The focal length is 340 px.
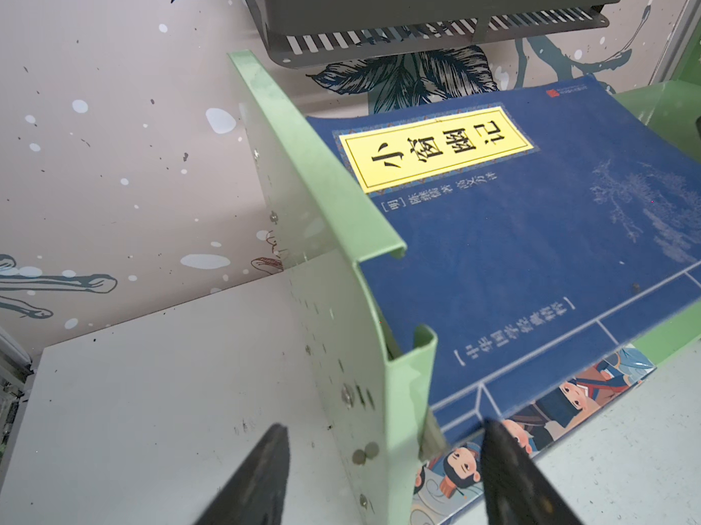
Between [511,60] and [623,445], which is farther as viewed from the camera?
[511,60]

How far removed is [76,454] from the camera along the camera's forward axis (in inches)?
16.42

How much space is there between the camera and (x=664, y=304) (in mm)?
112

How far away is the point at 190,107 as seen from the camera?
0.418m

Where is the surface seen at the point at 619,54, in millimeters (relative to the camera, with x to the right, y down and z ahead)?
(514, -372, 583)

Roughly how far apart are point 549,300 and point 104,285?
57.0 centimetres

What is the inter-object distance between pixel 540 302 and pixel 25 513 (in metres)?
0.515

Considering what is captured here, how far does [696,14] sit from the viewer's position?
555mm

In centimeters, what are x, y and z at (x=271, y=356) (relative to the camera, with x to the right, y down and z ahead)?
(-10.2, 11.6, 47.9)

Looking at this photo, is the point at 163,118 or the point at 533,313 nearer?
the point at 533,313

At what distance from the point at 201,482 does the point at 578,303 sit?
408mm

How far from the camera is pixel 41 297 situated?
1.615 ft

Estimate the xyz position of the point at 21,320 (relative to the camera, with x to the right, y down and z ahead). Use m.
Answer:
(-0.429, 0.069, 0.501)

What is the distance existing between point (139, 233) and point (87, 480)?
0.865 feet

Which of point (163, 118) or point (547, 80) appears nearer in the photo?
point (163, 118)

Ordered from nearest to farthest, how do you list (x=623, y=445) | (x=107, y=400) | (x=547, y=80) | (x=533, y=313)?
(x=533, y=313), (x=623, y=445), (x=107, y=400), (x=547, y=80)

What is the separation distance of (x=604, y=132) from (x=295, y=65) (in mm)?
235

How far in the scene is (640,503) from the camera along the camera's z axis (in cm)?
32.7

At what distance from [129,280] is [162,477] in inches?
10.04

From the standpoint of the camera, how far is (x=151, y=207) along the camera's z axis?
0.474 metres

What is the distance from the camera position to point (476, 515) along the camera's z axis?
33.9 centimetres

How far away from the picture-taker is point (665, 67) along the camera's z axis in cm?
63.4

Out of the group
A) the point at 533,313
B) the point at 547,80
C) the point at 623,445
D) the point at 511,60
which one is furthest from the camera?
the point at 547,80
